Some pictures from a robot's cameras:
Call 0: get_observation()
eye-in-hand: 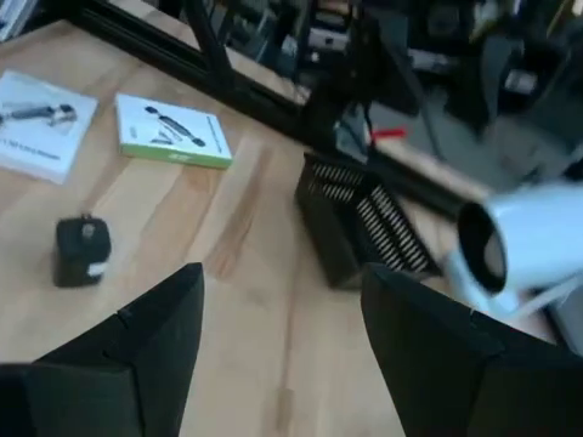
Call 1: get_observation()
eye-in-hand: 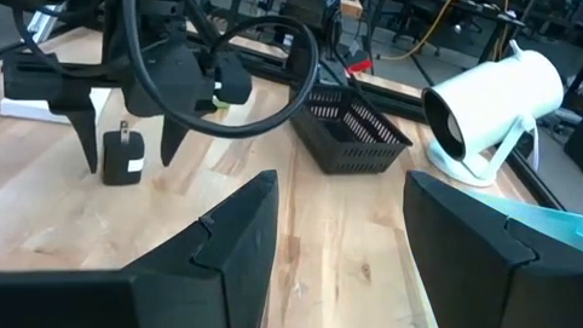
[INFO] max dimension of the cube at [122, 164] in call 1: 6 centimeters.
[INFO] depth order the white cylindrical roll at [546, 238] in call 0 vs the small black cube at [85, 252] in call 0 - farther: The white cylindrical roll.
